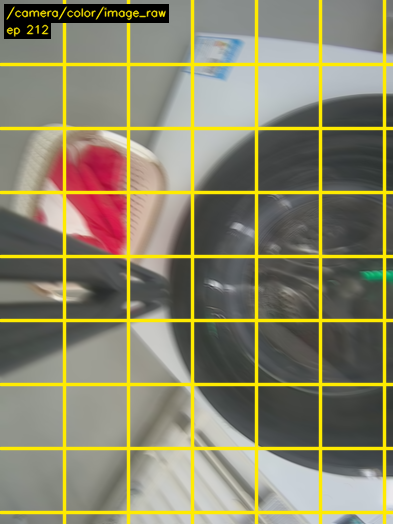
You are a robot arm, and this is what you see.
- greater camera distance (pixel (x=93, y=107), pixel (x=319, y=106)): Pixel (x=93, y=107)
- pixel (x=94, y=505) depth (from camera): 1547 mm
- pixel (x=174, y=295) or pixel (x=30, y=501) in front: Pixel (x=174, y=295)
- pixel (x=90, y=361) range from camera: 840 mm
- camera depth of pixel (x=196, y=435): 1483 mm
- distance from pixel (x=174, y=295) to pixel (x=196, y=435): 1421 mm
